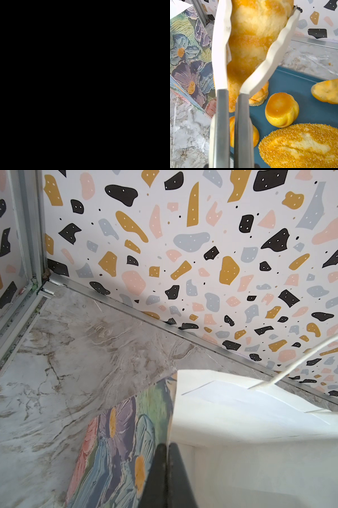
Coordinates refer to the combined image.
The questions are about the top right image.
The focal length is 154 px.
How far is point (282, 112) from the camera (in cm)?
31.7
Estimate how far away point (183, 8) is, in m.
0.280
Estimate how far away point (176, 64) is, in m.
0.277
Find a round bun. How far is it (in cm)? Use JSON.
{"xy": [281, 109], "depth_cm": 32.6}
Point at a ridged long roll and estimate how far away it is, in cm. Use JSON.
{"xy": [260, 8], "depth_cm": 12.7}
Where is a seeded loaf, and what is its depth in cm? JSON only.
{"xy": [308, 152], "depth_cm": 26.0}
